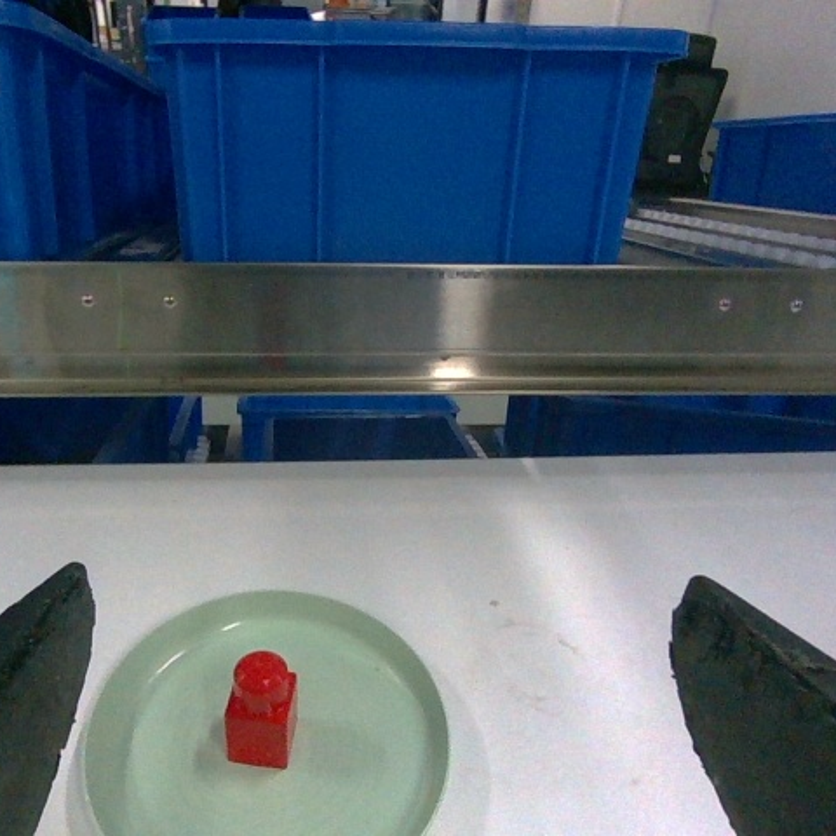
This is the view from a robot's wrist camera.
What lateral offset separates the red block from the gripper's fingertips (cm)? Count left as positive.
4.1

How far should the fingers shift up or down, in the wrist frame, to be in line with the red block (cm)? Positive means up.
-21.0

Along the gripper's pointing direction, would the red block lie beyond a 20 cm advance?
no

